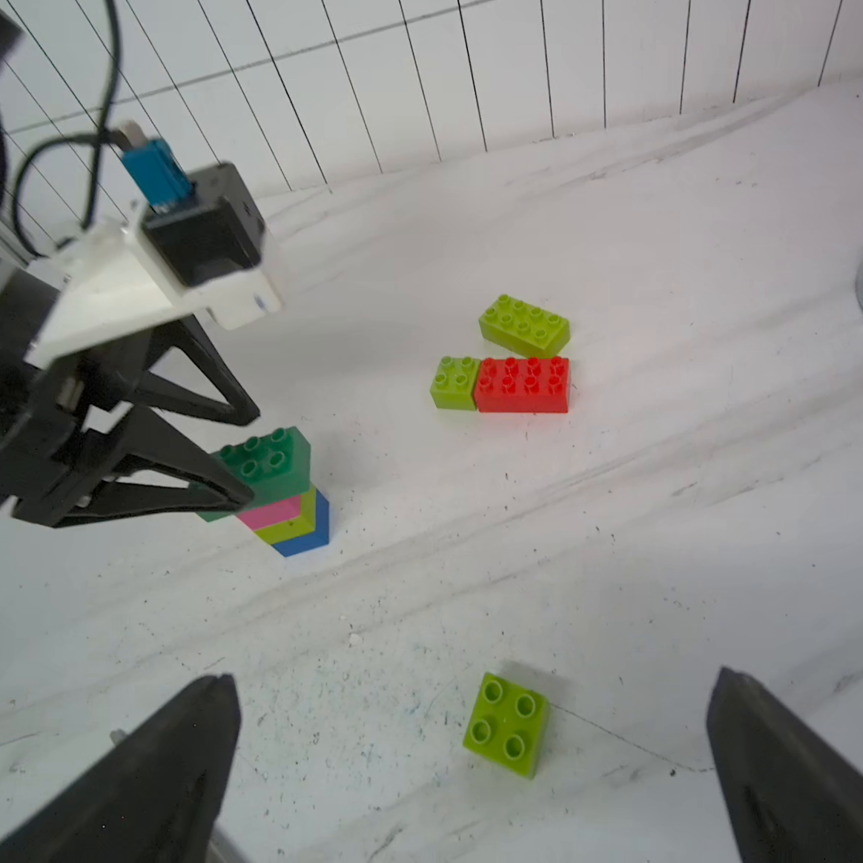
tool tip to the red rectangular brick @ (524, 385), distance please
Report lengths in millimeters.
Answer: Looks like 257 millimetres.
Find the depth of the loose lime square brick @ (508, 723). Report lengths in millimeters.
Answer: Estimated at 230 millimetres.
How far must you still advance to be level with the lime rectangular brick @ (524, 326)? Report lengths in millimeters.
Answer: 304 millimetres forward.
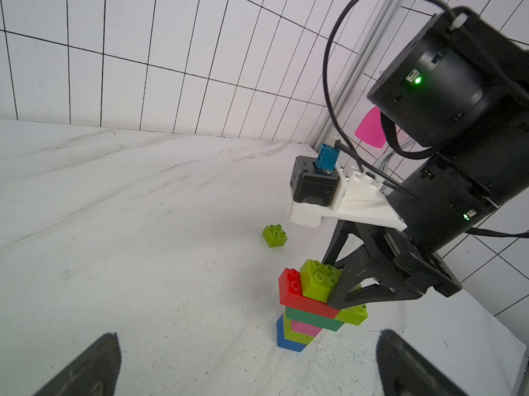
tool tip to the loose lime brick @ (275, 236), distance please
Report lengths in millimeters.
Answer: Looks like 340 millimetres.
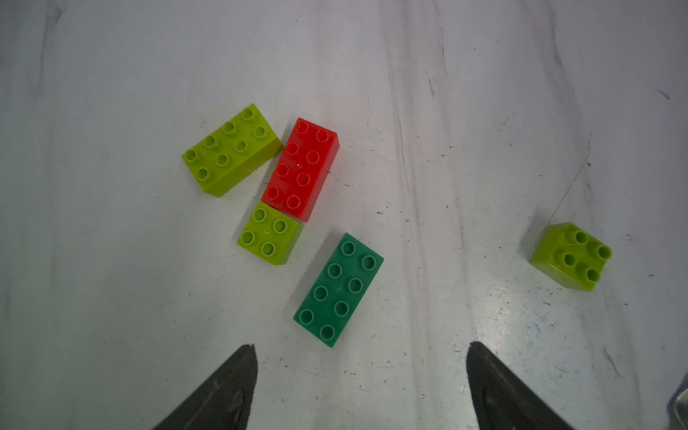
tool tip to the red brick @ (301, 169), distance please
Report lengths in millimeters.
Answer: Looks like 114 millimetres.
